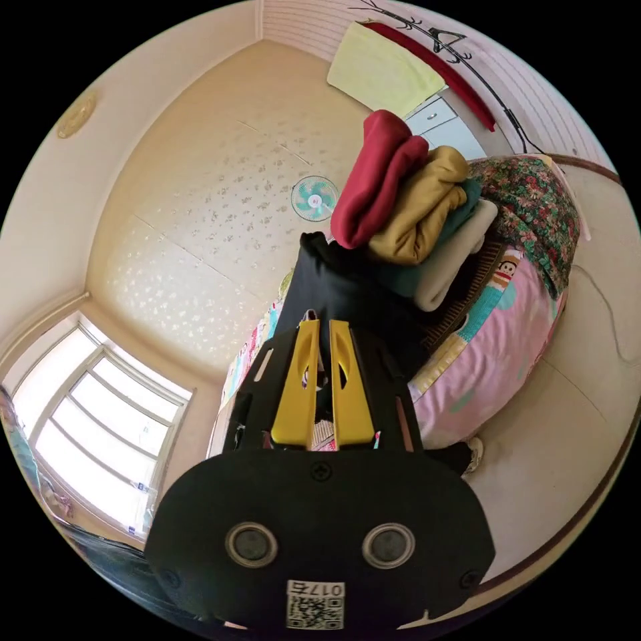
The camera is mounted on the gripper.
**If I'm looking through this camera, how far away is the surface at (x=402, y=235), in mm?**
209 millimetres

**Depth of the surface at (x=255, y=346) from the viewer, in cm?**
156.8 centimetres

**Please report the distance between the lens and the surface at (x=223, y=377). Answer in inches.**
86.1 inches

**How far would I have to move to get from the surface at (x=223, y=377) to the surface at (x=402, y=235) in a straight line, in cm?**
251.5 centimetres

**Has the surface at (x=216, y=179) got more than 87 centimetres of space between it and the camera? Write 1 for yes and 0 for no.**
1

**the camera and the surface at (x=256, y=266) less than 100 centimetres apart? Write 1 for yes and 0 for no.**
0

